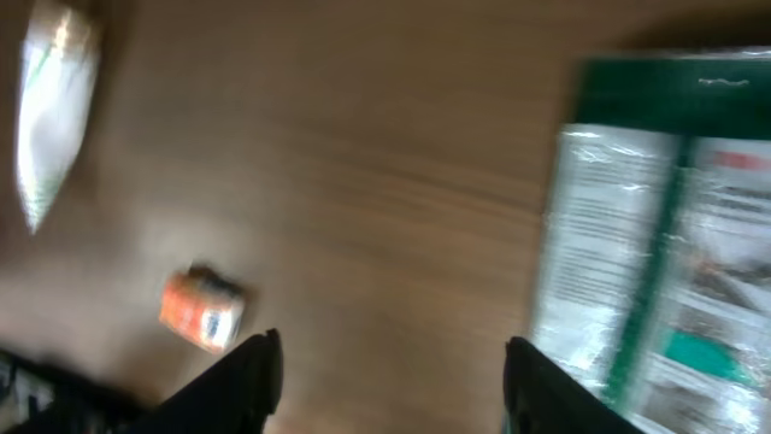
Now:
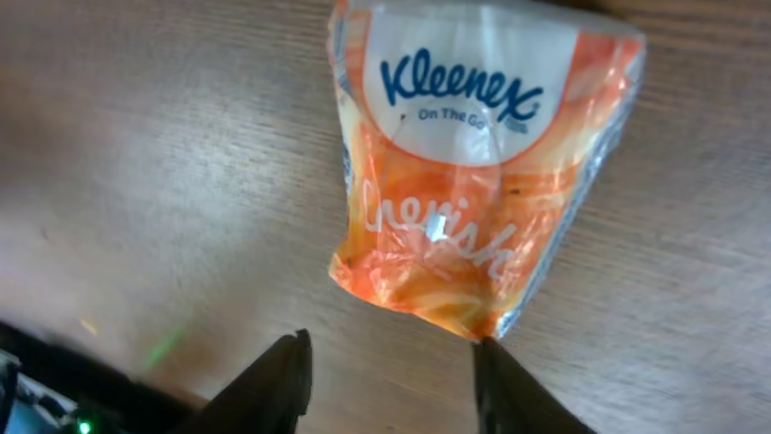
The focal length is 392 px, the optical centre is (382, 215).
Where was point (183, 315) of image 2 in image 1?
[148, 313]
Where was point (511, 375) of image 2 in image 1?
on the gripper
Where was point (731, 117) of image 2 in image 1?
[311, 221]
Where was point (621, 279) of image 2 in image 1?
[303, 270]
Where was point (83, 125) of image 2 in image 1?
[132, 216]
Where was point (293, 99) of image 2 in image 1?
[213, 211]
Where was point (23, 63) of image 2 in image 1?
[117, 192]
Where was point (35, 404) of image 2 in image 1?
[17, 398]
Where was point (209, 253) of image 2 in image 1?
[171, 273]
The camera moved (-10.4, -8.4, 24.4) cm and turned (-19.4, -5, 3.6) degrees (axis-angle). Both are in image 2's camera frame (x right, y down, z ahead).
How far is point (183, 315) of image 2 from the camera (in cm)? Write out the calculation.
Same point in image 1: (148, 313)
Lens distortion: small
With the camera's turn undone = (148, 313) rotated by (19.4, 5, -3.6) degrees = (201, 189)
Parallax in y = 189 - 315 = -126 px
Pixels from centre = 189 - 215 = -26 px
Depth = (focal length × move down - pixels from centre × move ahead) / parallax = (392 × (-8.4) - (-26) × 24.4) / (-126) = (-3292.8 - (-634.4)) / (-126) = -2658.4 / (-126) = 21.1 cm
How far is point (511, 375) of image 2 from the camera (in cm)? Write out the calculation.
Same point in image 1: it moves with the camera, so can't triangulate
Estimated depth ≈ 7.3 cm
